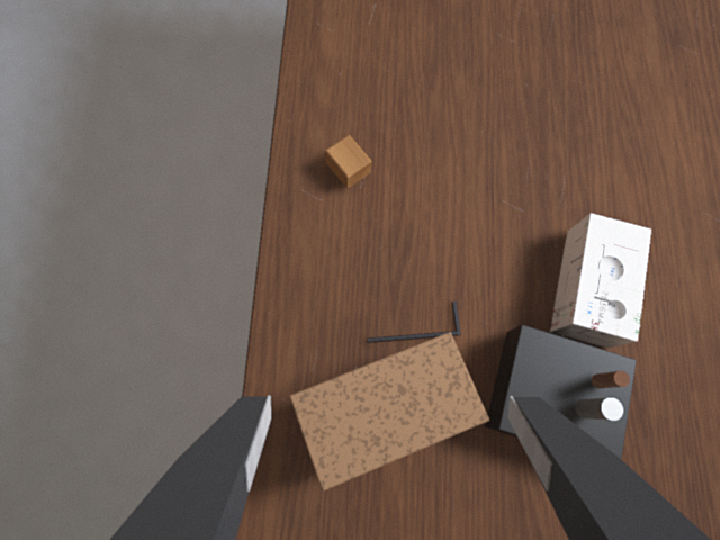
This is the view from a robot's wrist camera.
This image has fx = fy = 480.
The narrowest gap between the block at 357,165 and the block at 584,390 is 0.166 m.
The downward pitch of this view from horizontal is 74°.
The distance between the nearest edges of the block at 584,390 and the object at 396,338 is 0.033 m.
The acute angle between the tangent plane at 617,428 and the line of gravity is 90°.
